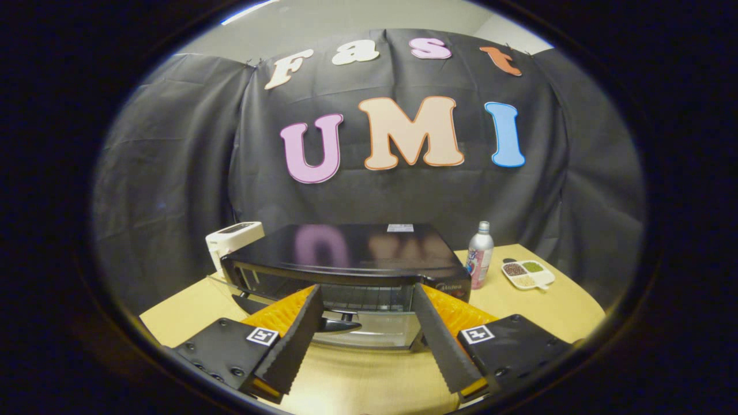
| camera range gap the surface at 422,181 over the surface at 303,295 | 48.3cm |
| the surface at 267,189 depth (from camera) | 72.5cm |
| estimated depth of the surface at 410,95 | 53.1cm |
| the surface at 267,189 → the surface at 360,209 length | 43.5cm |
